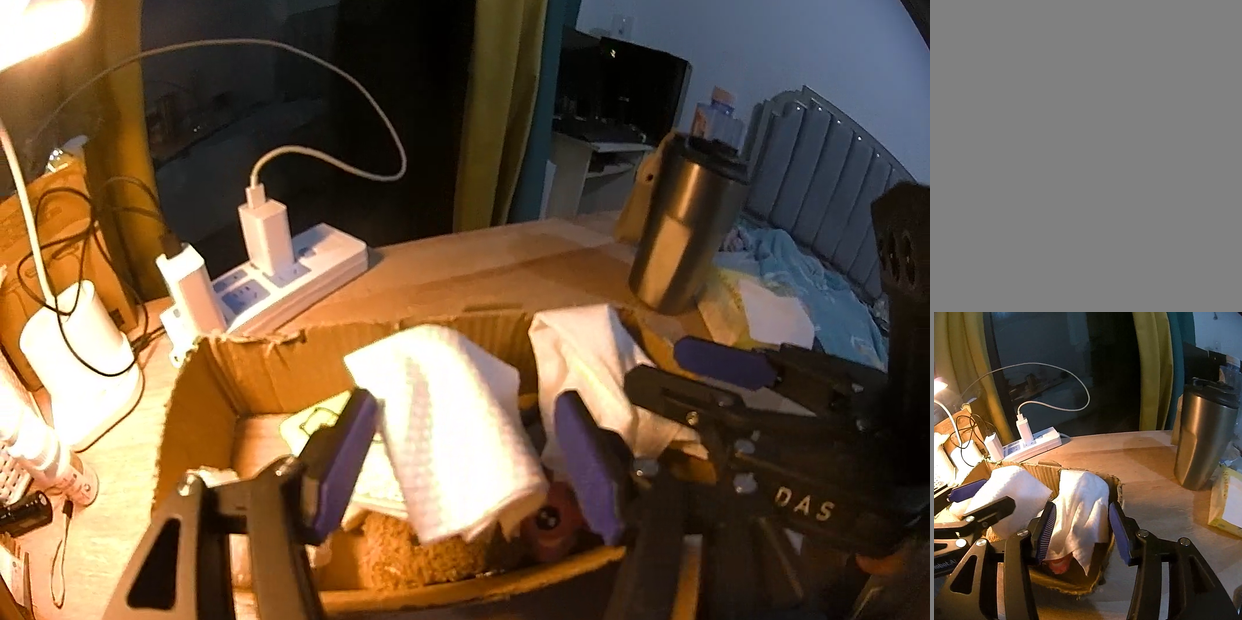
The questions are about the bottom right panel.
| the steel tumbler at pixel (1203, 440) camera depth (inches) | 5.7 |
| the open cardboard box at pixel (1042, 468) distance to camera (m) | 0.193 |
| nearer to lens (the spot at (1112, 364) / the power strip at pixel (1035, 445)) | power strip at pixel (1035, 445) |
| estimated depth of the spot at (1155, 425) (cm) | 74.4 |
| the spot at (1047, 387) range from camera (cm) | 58.2 |
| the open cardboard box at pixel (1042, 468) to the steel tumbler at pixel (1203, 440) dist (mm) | 222 |
